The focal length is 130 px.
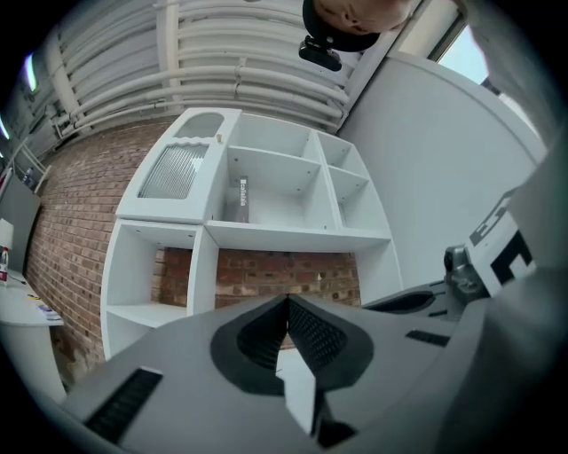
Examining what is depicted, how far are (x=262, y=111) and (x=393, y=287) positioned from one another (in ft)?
5.394

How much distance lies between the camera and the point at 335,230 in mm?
412

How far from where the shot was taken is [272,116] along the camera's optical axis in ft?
3.629

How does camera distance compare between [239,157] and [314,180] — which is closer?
[239,157]

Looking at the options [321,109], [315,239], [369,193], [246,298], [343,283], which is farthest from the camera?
[321,109]

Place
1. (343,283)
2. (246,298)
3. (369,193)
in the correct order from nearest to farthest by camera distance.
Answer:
1. (246,298)
2. (369,193)
3. (343,283)

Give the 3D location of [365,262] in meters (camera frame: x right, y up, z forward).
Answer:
(0.411, -0.180, 0.615)

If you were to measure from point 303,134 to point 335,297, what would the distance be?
0.919 m

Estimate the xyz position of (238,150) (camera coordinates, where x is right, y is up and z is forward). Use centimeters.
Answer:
(-17.5, 28.9, 44.9)

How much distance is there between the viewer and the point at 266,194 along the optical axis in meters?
0.685

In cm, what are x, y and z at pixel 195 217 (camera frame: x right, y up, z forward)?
(-21.6, 2.3, 29.0)

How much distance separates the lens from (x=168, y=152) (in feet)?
1.157

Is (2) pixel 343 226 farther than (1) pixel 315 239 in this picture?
Yes

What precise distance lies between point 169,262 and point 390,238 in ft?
3.265

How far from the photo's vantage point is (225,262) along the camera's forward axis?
56.3 cm

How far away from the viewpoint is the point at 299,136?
0.691 metres

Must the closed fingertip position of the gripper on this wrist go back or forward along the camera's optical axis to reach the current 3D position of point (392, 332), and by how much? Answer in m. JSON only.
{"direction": "back", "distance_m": 0.068}

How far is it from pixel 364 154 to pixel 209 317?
1412mm

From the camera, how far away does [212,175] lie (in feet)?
1.143

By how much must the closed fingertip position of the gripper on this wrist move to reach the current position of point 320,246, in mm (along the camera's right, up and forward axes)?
(138, -24, 419)

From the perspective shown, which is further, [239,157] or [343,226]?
[343,226]

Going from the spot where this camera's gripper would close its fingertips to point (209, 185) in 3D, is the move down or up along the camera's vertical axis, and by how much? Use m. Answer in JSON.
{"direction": "up", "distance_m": 0.167}

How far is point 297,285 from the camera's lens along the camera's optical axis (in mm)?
607

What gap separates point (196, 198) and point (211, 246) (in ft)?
0.527

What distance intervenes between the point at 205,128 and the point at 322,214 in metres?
0.617

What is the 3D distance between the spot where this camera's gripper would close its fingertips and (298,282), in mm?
552

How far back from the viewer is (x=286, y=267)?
0.628m
